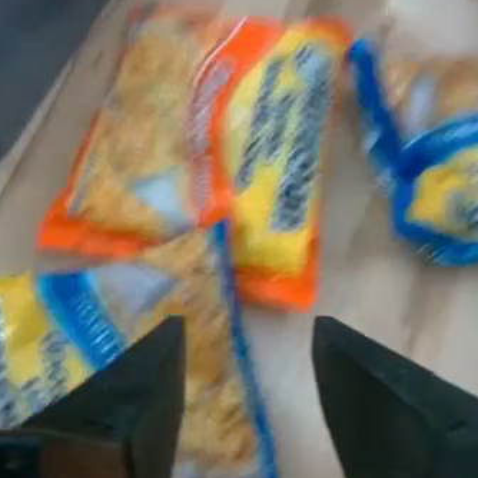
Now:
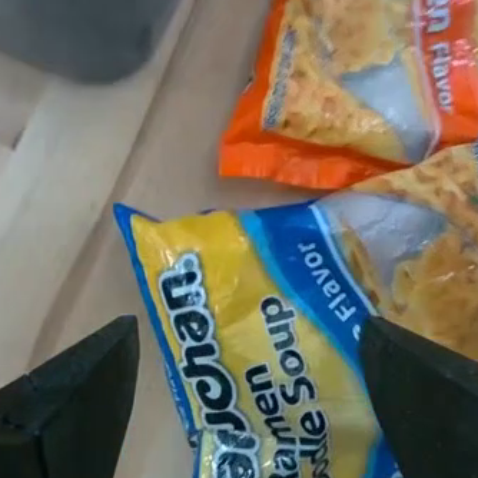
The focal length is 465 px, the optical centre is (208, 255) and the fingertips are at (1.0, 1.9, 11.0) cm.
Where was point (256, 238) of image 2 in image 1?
[44, 293]
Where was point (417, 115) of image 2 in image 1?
[181, 210]
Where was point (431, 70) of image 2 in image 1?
[196, 179]
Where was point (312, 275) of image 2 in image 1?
[82, 319]
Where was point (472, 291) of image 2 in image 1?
[194, 334]
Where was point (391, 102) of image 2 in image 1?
[163, 200]
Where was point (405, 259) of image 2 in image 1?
[146, 310]
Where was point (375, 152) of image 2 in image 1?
[150, 235]
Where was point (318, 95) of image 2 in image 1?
[109, 194]
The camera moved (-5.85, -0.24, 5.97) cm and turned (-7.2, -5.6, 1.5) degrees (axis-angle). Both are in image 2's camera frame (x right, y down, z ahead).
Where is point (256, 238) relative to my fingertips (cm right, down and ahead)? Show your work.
Match in image 1: (44, 293)
Lens distortion: small
Without the rotation = (44, 293) rotated by (7.2, 5.6, -1.5) degrees = (94, 238)
Shift in x = 94 - 256 = -162 px
Pixels from centre = 94 - 208 = -114 px
Depth = (focal length * move right - pixels from centre * move ahead) / shift = (465 * (-5.85) - (-114) * 5.97) / (-162) = (-2720.25 - (-680.58)) / (-162) = -2039.67 / (-162) = 12.6 cm
Right of the camera = (x - centre x) * depth / focal length = (256 - 208) * 12.6 / 465 = 1.3 cm
Down from the camera = (y - centre y) * depth / focal length = (238 - 255) * 12.6 / 465 = -0.5 cm
Offset = (right, down, depth) - fingertips = (1.3, -0.5, 12.6) - (1.0, 1.9, 11.0) = (0.3, -2.4, 1.6) cm
Is that point where the fingertips would close? no
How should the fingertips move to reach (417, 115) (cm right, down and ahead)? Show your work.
Match in image 1: (181, 210)
Lens distortion: small
Without the rotation = (181, 210) rotated by (7.2, 5.6, -1.5) degrees = (224, 150)
Shift in x = 224 - 417 = -193 px
Pixels from centre = 224 - 208 = 16 px
Depth = (focal length * move right - pixels from centre * move ahead) / shift = (465 * (-5.85) - 16 * 5.97) / (-193) = (-2720.25 - 95.52) / (-193) = -2815.77 / (-193) = 14.6 cm
Right of the camera = (x - centre x) * depth / focal length = (417 - 208) * 14.6 / 465 = 6.6 cm
Down from the camera = (y - centre y) * depth / focal length = (115 - 255) * 14.6 / 465 = -4.4 cm
Offset = (right, down, depth) - fingertips = (6.6, -4.4, 14.6) - (1.0, 1.9, 11.0) = (5.6, -6.3, 3.6) cm
Is that point where the fingertips would close? no
